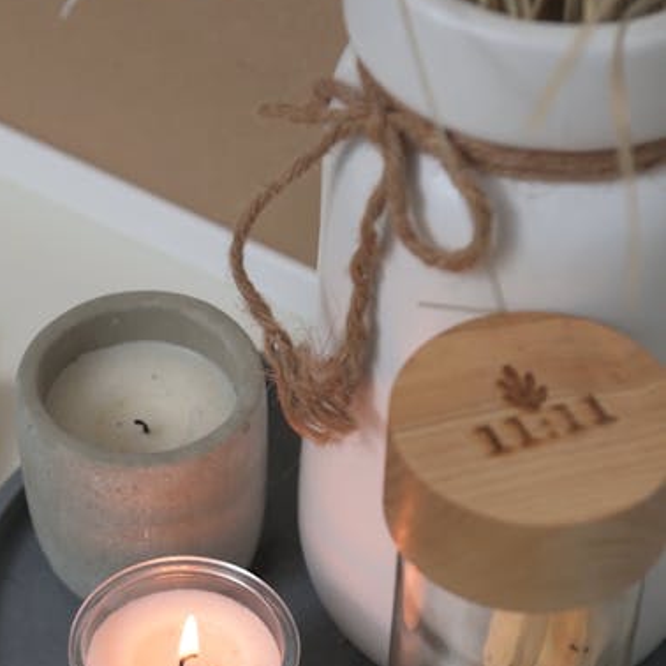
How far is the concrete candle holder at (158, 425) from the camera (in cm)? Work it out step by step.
Opposite edges: (86, 301), (84, 597)
Actual size ≈ 10.7 cm
Size in pixels = sqrt((86 - 84)^2 + (597 - 301)^2) = 296 px
Focal length ≈ 1910 px
Distance from the camera = focal length * actual size / size in pixels = 1910 * 10.7 / 296 = 69.0 cm
